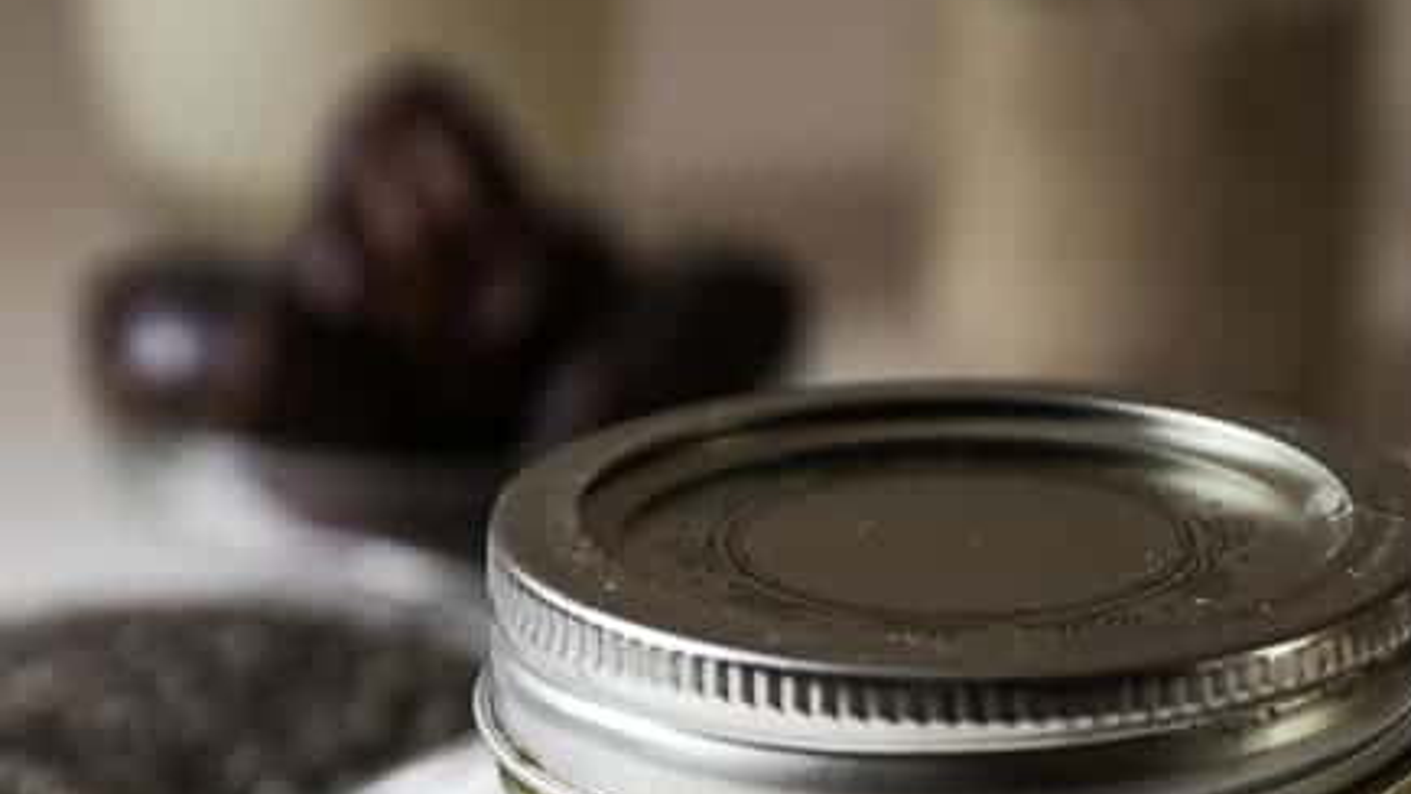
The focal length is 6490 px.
which is deeper the pile of dates or the silver metal jar lid @ 960,619
pile of dates

Next: overall length of the pile of dates. (Unit: centimeters) Number only.
8.5

